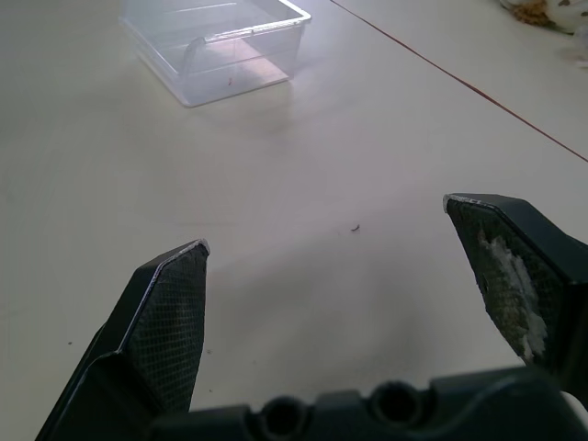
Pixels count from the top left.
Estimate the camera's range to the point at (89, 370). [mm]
about 57 mm
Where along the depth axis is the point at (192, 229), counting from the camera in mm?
about 153 mm
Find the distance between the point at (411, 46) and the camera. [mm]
about 300 mm
